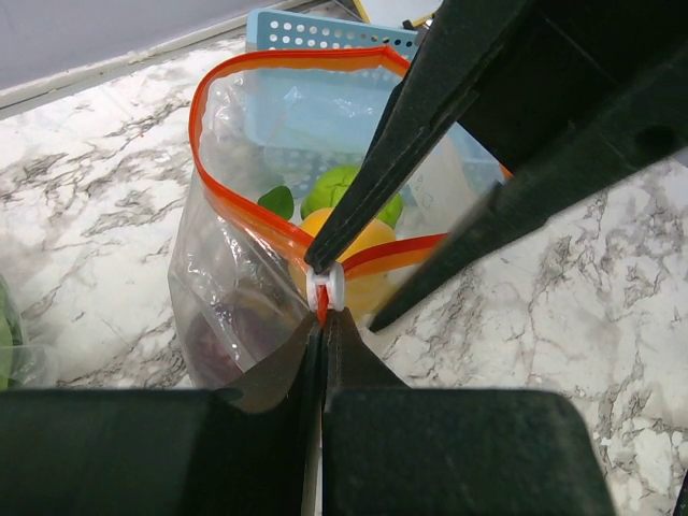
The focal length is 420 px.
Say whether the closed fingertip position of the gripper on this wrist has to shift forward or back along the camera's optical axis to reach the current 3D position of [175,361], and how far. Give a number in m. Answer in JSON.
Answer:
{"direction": "forward", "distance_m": 0.187}

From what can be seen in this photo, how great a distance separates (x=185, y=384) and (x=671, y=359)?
1.605ft

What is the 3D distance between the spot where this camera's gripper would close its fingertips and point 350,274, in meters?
0.017

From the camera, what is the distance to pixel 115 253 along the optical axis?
14.59 inches

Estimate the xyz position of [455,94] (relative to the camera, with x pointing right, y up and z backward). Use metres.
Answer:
(0.025, 0.040, -0.099)

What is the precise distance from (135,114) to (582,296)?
0.529 m

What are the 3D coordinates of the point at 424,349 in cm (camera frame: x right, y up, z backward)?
(7.0, -8.0, -39.0)

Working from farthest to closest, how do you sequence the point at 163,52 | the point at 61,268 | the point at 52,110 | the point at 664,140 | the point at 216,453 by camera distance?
the point at 163,52
the point at 52,110
the point at 61,268
the point at 664,140
the point at 216,453

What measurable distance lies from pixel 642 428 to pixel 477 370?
17.1 cm

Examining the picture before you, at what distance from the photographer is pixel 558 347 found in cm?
42.3

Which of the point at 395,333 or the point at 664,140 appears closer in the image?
the point at 664,140

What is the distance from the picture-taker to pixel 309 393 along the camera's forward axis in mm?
75

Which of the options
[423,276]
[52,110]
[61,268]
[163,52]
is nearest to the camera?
[423,276]

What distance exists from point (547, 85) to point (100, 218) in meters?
0.390

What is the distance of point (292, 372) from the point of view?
87 mm

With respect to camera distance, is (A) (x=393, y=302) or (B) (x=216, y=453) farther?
(A) (x=393, y=302)

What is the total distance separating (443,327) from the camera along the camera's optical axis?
0.406 meters

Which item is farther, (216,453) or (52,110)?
(52,110)

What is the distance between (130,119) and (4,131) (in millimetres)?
113

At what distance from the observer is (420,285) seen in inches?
4.53

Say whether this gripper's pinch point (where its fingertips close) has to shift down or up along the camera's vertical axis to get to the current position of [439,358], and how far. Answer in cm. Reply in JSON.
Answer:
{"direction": "down", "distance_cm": 6.9}

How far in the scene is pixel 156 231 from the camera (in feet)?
1.279

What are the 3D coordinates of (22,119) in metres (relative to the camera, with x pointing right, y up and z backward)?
(-0.329, 0.145, -0.421)

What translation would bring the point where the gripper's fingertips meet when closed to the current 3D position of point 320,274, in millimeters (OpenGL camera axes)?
(-1, 15, 18)

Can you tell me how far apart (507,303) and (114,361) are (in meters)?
0.368

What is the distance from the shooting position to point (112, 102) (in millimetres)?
456

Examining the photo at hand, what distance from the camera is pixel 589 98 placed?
0.111m
